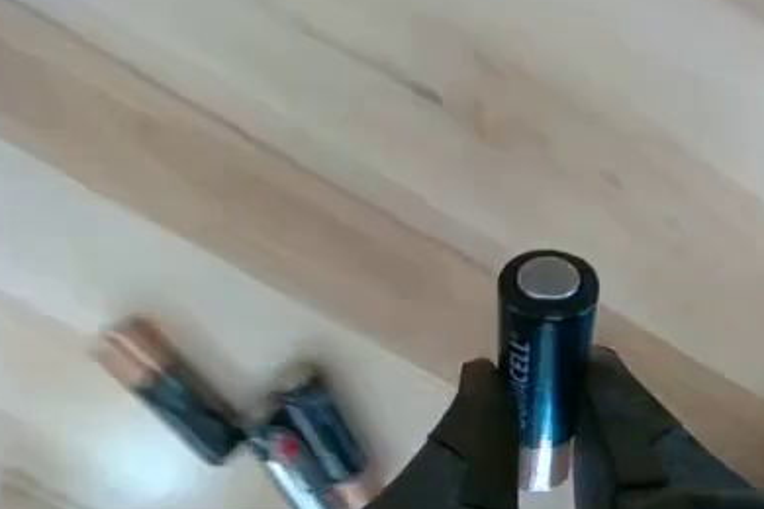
| the dark battery at [549, 282] width, estimated | 0.5 in. |
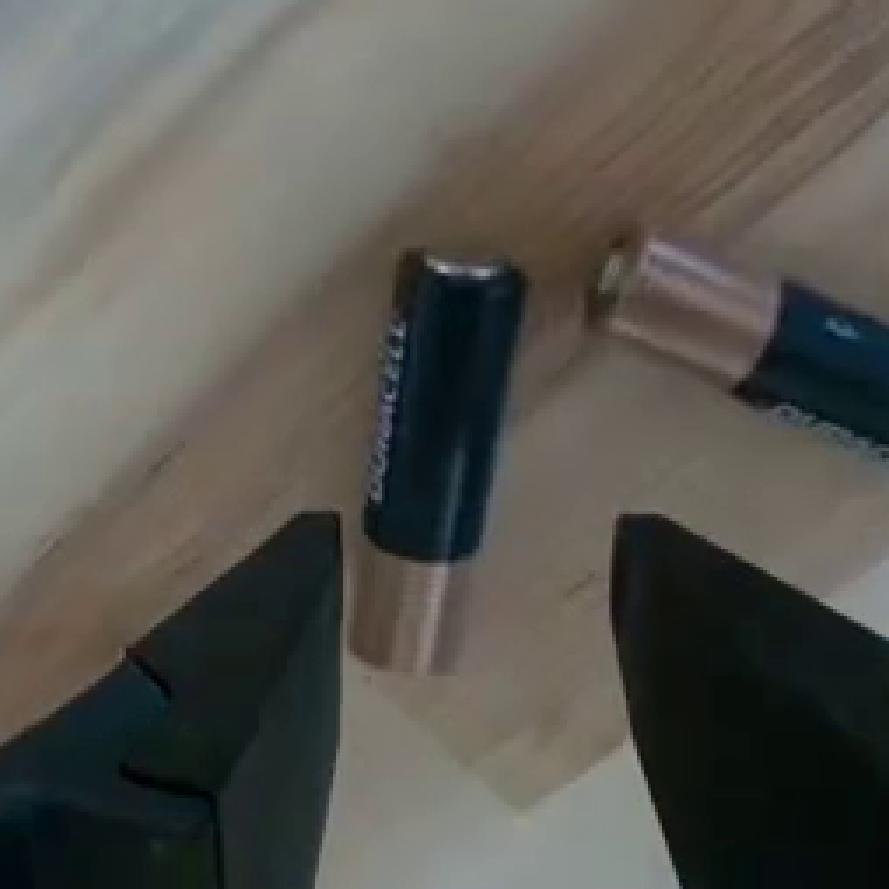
| the battery at [460, 295] width, estimated | 0.5 in. |
